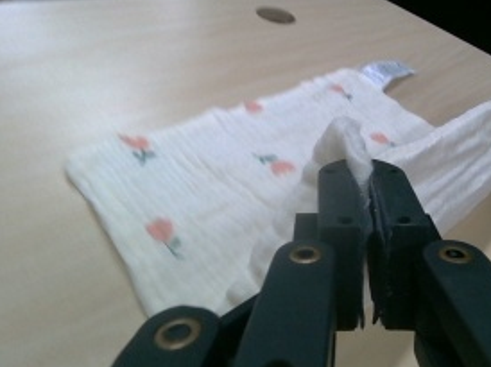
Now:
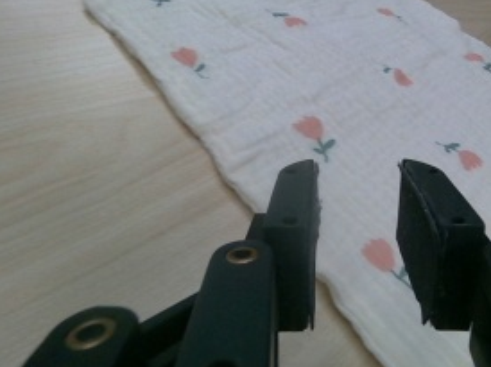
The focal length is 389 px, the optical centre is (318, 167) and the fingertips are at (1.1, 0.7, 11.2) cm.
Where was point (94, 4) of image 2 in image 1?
[74, 171]
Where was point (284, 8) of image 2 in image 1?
[272, 148]
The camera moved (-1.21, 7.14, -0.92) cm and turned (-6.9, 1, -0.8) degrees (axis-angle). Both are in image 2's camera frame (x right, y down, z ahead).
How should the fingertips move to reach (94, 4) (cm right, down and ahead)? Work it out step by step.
Same point in image 1: (74, 171)
Lens distortion: small
With the camera's turn undone = (74, 171) rotated by (6.9, -1, 0.8) degrees = (63, 120)
Parallax in y = 120 − 4 = 116 px
Pixels from centre = 120 − 167 = -47 px
Depth = (focal length × move down − pixels from centre × move ahead) / parallax = (389 × 7.14 − (-47) × (-0.92)) / 116 = (2777.46 − 43.24) / 116 = 2734.22 / 116 = 23.6 cm
Right of the camera ≈ -13.8 cm
Down from the camera ≈ -10.0 cm
Offset = (right, down, depth) − fingertips = (-13.8, -10.0, 23.6) − (1.1, 0.7, 11.2) = (-14.9, -10.7, 12.4) cm
Would the fingertips close on that exact spot? no
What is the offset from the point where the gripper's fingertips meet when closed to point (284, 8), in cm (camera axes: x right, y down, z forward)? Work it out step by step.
Same point in image 1: (272, 148)
Lens distortion: small
With the camera's turn undone = (272, 148) rotated by (6.9, -1, 0.8) degrees = (265, 100)
Parallax in y = 100 − 8 = 92 px
Pixels from centre = 100 − 167 = -67 px
Depth = (focal length × move down − pixels from centre × move ahead) / parallax = (389 × 7.14 − (-67) × (-0.92)) / 92 = (2777.46 − 61.64) / 92 = 2715.82 / 92 = 29.5 cm
Right of the camera ≈ -2.7 cm
Down from the camera ≈ -12.2 cm
Offset = (right, down, depth) − fingertips = (-2.7, -12.2, 29.5) − (1.1, 0.7, 11.2) = (-3.8, -12.9, 18.3) cm
Would the fingertips close on that exact spot? no
